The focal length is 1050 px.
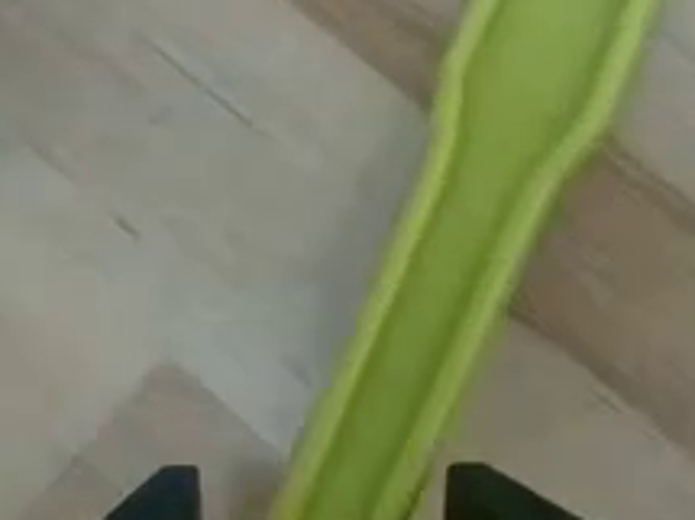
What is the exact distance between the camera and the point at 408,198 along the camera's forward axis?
12.8 centimetres

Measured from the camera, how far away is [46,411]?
0.128m

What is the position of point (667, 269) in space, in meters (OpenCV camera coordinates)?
(0.037, 0.001, 0.126)

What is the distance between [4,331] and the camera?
13.0 cm

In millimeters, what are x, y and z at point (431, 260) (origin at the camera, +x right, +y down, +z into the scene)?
(9, 0, 124)

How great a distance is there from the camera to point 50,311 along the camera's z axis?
0.130 m

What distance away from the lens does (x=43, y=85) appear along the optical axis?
0.448 ft

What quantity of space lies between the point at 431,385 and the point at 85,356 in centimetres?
4.3

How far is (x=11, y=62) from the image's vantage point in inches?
5.41

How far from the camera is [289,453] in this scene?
0.406 feet

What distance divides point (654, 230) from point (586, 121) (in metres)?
0.016

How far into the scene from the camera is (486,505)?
0.309ft

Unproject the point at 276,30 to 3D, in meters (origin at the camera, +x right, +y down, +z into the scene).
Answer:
(-0.009, -0.029, 0.135)

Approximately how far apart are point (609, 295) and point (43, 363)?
0.227ft

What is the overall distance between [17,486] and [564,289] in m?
0.070

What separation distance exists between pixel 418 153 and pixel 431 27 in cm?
1.6

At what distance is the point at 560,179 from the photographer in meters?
0.121

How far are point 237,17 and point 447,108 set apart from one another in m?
0.031
